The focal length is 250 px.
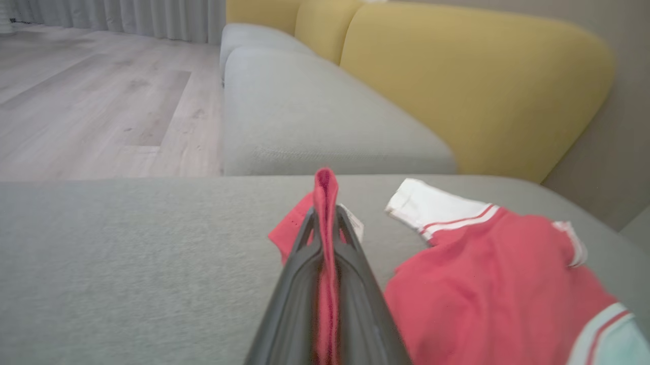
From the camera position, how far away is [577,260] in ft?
0.797

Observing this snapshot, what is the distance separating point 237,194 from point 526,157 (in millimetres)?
720

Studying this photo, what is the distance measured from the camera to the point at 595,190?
63.8cm

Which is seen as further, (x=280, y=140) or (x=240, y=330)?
(x=280, y=140)

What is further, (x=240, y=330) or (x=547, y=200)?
(x=547, y=200)

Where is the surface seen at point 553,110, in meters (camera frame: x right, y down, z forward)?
(0.528, -0.194, 0.552)

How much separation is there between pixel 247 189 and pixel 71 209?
0.164 metres

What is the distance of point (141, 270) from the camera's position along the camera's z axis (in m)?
0.180

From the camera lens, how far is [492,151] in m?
0.629

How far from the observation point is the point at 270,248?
219 millimetres

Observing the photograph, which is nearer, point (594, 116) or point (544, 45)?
point (544, 45)

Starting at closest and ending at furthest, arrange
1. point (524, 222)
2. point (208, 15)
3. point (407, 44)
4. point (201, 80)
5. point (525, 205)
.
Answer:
point (524, 222) < point (525, 205) < point (407, 44) < point (201, 80) < point (208, 15)

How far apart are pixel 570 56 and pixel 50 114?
1.788 metres

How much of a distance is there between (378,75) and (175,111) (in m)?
1.018

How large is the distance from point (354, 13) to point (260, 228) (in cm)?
151.9

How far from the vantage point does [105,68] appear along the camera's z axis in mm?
1588

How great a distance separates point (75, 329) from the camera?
14.0 centimetres

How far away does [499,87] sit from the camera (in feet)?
1.936

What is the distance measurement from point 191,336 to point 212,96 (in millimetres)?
1661

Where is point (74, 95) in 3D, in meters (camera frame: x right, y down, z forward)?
(-1.264, -0.499, 1.188)

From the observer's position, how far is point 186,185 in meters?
0.283

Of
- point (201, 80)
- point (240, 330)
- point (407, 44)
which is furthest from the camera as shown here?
point (201, 80)

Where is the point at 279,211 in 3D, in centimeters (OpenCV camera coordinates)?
(-4.9, 1.9, 26.8)
